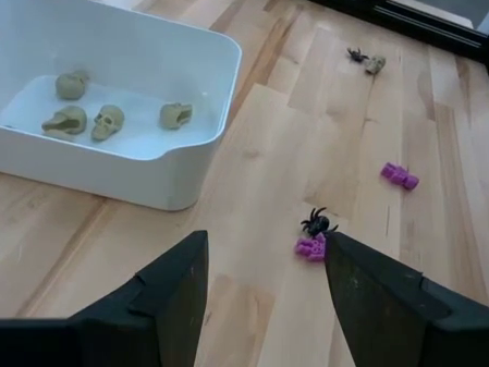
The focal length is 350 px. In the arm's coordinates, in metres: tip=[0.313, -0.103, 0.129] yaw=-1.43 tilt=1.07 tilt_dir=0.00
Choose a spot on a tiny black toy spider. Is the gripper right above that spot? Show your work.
Tiny black toy spider: at (316, 225)
Spot straight below the gripper: (196, 360)
Gap right in the picture ~ 0.087 m
Gap up in the picture ~ 0.103 m
Picture right, in the arm's axes = (cos(yaw), sin(yaw)) = (cos(-1.43), sin(-1.43)) = (0.140, -0.990)
Picture up, in the arm's axes = (-sin(yaw), cos(yaw)) = (0.990, 0.140)
Move = gap right * picture right + gap up * picture up = 0.087 * (0.140, -0.990) + 0.103 * (0.990, 0.140) = (0.114, -0.072) m
New position = tip + move = (0.313, -0.103) + (0.114, -0.072) = (0.427, -0.175) m
Distance to move = sqrt(0.114**2 + (-0.072)**2) = 0.135 m
Lined up (within 0.02 m)? 0.135 >= 0.02, so no
